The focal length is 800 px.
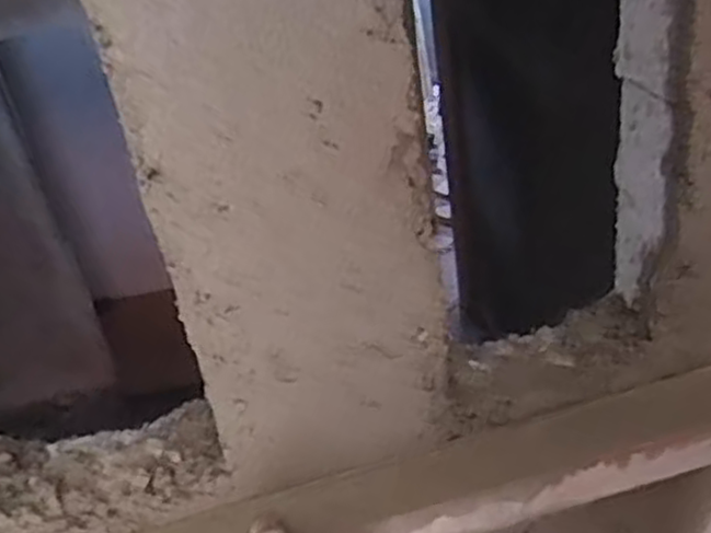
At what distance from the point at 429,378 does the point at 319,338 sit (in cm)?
8.4

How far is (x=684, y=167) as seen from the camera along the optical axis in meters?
0.493

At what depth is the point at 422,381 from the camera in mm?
529

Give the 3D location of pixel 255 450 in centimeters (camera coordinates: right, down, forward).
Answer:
(-6.4, 12.3, 53.0)

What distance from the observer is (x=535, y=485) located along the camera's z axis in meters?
0.516

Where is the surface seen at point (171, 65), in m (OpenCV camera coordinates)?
(-0.088, -0.097, 0.406)

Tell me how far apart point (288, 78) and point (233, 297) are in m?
0.132

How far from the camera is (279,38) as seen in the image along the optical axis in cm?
40.8

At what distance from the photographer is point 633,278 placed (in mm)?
593

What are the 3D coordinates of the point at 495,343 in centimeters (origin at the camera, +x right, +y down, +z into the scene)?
(11.3, 6.2, 62.4)

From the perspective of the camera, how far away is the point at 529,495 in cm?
51.6

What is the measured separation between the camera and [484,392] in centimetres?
57.5

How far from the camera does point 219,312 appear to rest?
477 millimetres

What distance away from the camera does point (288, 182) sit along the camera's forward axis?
44.5 cm
